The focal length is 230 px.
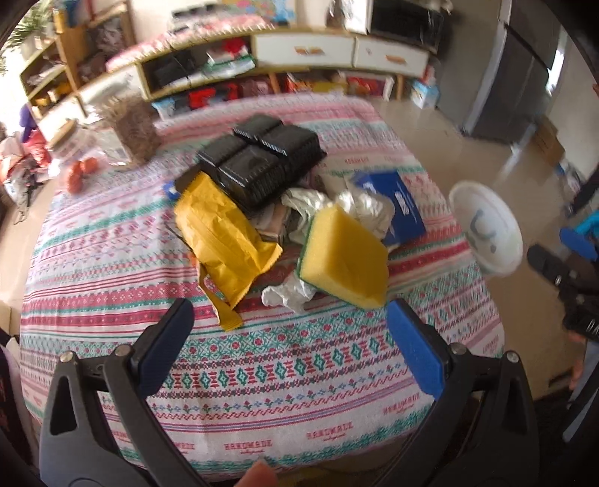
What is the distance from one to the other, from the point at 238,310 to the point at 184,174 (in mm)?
160

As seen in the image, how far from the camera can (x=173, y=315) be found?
88 millimetres

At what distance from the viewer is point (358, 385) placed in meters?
0.165

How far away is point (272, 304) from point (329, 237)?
3.02 inches

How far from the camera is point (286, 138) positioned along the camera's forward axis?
0.219 m

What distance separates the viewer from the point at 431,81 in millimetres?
980

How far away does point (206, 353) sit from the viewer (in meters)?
0.184

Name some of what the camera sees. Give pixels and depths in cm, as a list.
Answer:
- yellow bag (221, 236): 19.7 cm
- yellow sponge (344, 262): 16.6 cm
- blue tissue box (397, 206): 23.5 cm
- desk (112, 239): 24.4 cm

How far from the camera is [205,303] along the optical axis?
210 mm

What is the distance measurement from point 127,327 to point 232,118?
0.378m

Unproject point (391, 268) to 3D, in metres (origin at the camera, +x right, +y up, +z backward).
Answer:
(0.109, -0.034, -0.227)

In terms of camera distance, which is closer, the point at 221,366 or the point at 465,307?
the point at 221,366

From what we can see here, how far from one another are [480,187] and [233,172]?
1.421 ft

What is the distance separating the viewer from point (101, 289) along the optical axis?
0.207 meters

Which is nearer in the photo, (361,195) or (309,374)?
(309,374)

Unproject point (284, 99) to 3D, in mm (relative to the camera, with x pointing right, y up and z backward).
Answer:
(-10, 287, -422)

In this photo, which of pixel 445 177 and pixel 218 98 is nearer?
pixel 445 177

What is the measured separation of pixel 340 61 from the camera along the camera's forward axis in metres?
0.860
